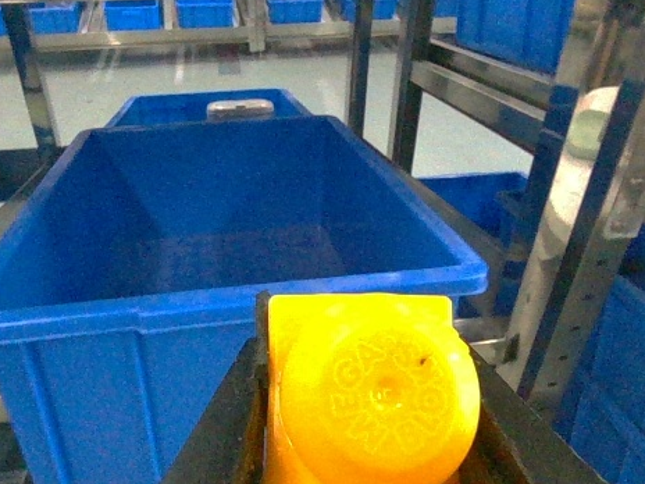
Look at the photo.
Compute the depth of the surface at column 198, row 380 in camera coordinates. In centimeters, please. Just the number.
38

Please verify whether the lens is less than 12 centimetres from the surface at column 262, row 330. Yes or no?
Yes.

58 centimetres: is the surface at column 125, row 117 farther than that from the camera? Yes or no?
Yes.

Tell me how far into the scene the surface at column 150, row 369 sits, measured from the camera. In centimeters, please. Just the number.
37

